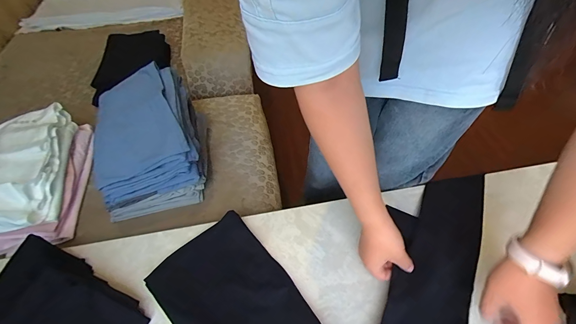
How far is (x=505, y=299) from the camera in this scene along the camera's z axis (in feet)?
1.109

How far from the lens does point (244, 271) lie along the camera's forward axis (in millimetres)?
465

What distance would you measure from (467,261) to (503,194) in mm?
174

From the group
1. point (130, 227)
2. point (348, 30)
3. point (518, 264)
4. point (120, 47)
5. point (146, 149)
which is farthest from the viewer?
point (120, 47)

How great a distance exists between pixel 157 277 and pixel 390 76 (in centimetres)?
46.6

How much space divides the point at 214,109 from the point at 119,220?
0.375 m

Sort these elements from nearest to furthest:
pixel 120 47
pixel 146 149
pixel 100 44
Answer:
1. pixel 146 149
2. pixel 120 47
3. pixel 100 44

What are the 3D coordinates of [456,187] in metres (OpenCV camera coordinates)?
(0.326, 0.049, 0.568)

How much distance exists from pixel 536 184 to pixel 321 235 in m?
0.430

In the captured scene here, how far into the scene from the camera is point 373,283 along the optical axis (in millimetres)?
461

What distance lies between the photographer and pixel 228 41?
0.879 m

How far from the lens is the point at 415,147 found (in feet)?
1.608

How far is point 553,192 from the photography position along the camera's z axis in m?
0.309

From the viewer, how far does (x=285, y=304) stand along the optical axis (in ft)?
1.435

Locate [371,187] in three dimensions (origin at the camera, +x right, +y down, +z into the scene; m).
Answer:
(0.105, 0.033, 0.369)

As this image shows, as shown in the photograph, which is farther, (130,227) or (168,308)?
(130,227)

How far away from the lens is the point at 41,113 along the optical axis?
651 mm

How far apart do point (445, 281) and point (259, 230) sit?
0.303 meters

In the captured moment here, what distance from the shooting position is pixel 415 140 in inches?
18.97

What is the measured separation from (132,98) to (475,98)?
0.607 meters

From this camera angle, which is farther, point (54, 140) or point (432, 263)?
point (54, 140)

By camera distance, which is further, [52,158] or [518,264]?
[52,158]

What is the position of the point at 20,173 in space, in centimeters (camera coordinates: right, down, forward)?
(-52.3, 2.3, 57.3)
